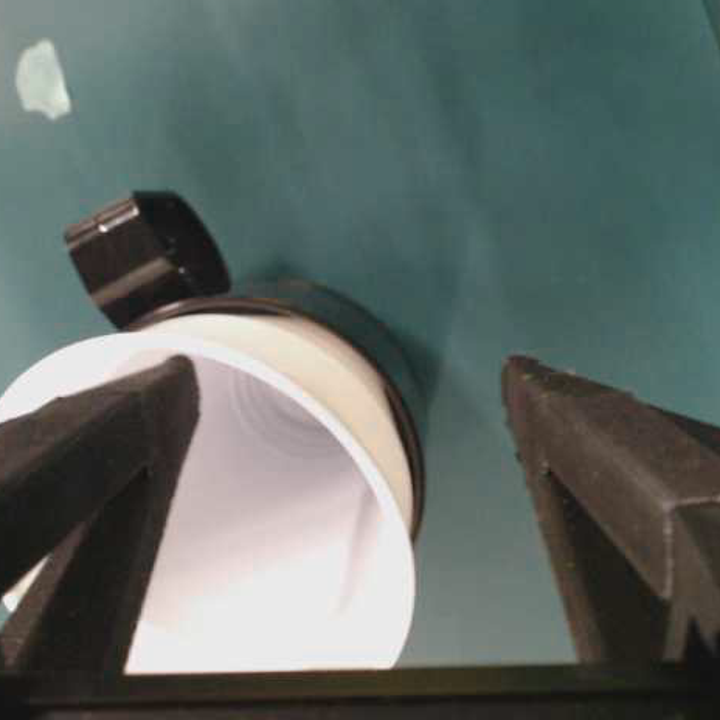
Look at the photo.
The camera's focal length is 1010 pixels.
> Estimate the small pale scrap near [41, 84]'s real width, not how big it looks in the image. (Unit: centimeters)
The true width of the small pale scrap near [41, 84] is 1.2cm.
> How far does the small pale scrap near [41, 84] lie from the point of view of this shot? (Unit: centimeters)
Relative to the camera, the small pale scrap near [41, 84] sits at a depth of 25.6cm.
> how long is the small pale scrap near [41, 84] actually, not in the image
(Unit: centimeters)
The physical length of the small pale scrap near [41, 84] comes to roughly 1.8cm.
